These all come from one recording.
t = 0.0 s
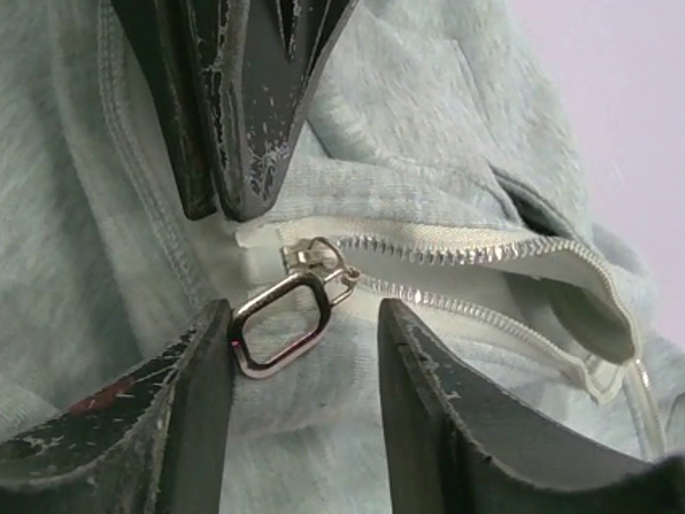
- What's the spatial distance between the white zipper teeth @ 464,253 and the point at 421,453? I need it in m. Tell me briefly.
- approx 0.092 m
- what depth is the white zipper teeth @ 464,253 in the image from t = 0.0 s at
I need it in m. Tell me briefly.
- The depth is 0.178 m.
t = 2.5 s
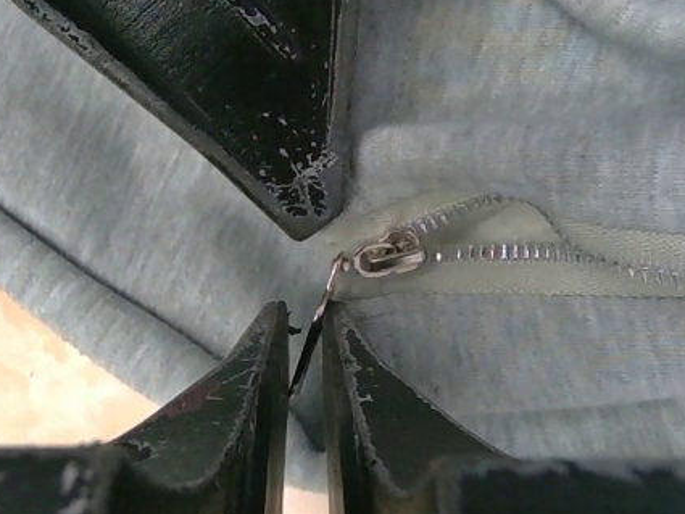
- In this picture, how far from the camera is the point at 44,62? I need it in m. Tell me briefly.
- Approximately 0.175 m.
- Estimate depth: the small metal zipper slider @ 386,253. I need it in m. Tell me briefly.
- Approximately 0.144 m.
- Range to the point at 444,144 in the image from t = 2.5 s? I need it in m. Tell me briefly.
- I'd say 0.132 m.
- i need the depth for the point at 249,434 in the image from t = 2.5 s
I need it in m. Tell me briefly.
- It's 0.084 m away.
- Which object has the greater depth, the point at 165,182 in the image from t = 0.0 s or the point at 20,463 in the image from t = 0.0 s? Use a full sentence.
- The point at 165,182 in the image from t = 0.0 s is farther.
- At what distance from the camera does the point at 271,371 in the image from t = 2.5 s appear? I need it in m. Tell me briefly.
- I'd say 0.113 m.
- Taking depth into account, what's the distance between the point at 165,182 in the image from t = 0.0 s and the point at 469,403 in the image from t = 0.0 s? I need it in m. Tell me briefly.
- Best guess: 0.107 m.
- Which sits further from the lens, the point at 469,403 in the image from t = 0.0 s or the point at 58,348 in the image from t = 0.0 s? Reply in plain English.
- Looks like the point at 58,348 in the image from t = 0.0 s.
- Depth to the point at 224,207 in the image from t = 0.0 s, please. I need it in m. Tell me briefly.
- Looks like 0.140 m.
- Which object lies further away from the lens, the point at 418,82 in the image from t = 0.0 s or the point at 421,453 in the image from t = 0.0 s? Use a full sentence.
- The point at 418,82 in the image from t = 0.0 s is further away.
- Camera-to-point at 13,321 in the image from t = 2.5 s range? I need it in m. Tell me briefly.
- About 0.192 m.
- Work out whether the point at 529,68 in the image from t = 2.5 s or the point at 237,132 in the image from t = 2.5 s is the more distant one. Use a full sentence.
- My answer is the point at 529,68 in the image from t = 2.5 s.
